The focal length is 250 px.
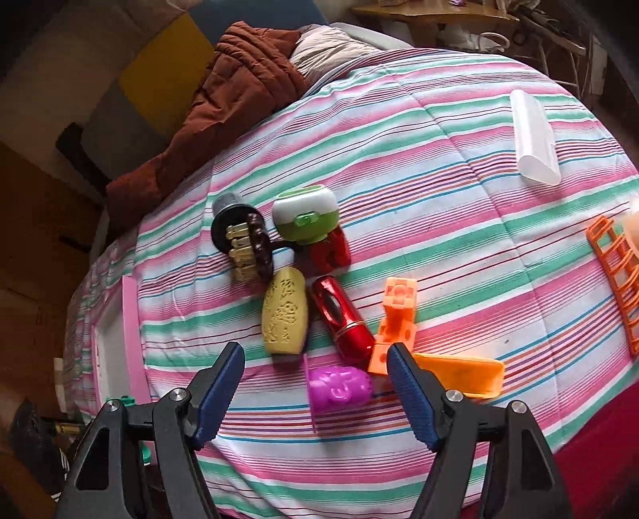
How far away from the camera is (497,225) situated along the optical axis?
16.4cm

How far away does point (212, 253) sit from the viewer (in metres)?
0.286

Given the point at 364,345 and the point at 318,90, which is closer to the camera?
the point at 364,345

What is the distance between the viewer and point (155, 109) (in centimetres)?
60.6

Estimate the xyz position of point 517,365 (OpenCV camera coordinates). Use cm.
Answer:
(14.8, 6.4, 12.5)

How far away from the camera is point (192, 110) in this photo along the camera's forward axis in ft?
1.161

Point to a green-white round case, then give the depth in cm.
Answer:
(305, 217), 17.0 cm

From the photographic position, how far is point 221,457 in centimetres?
18.6

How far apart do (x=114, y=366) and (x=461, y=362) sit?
50.7 cm

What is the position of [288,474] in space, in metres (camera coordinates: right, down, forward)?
(-0.022, 0.168, 0.160)

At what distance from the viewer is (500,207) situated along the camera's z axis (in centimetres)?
16.6

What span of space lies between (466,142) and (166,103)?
0.954 m

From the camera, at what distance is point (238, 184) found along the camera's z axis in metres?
0.311

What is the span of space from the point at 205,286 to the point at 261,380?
135 millimetres

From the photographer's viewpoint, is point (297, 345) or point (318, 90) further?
point (318, 90)

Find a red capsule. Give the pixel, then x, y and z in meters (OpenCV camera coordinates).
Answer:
(339, 315), at (0.018, 0.027, 0.176)

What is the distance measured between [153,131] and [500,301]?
3.660 feet

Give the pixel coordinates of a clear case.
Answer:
(533, 135)

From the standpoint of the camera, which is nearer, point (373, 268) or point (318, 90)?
point (373, 268)

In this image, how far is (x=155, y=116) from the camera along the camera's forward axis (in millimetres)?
632

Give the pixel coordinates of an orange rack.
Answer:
(617,280)

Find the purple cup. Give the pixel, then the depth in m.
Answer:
[337, 385], 0.148 m
